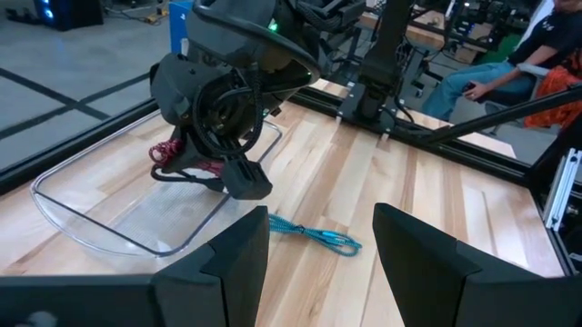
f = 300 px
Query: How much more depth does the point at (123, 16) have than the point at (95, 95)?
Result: Just about 1.354 metres.
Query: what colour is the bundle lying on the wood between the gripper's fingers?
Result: it's teal.
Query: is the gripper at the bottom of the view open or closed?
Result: it's open, with a wide gap between its fingers.
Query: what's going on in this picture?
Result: a black robot arm is reaching over a clear container on a wooden table, with a bundled cord lying nearby and someone sitting in the background.
